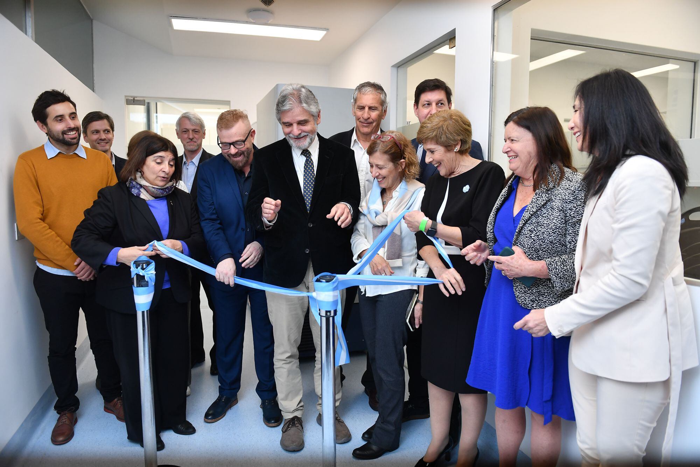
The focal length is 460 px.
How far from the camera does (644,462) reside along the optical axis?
1411 mm

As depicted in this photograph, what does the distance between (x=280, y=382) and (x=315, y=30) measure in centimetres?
470

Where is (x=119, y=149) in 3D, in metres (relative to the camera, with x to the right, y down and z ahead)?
(-3.47, -1.26, 6.99)

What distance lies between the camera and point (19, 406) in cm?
245

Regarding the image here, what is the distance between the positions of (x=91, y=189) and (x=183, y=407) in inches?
52.0

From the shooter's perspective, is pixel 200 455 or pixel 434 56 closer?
pixel 200 455

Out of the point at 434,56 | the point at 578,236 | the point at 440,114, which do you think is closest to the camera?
the point at 578,236

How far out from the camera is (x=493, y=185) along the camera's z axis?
1.85m

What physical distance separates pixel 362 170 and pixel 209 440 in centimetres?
171

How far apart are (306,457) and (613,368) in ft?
5.22

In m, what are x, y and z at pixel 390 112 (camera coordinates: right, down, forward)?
(0.44, -1.34, 5.13)

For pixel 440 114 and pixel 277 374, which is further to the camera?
pixel 277 374

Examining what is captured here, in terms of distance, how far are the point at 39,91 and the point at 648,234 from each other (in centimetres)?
333

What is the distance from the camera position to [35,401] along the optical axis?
2652mm

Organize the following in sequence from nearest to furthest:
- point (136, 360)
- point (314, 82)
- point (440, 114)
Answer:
point (440, 114)
point (136, 360)
point (314, 82)

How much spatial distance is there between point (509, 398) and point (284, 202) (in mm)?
1305

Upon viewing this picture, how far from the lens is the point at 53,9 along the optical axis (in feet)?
13.1

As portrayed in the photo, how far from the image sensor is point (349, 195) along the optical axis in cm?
235

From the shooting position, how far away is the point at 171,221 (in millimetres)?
2367

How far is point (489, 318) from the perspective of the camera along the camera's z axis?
1758 mm

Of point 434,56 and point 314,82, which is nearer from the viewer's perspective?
point 434,56

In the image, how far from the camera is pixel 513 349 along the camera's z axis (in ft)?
5.55

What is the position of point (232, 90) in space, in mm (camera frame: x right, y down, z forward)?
(-1892, -2302, 7492)
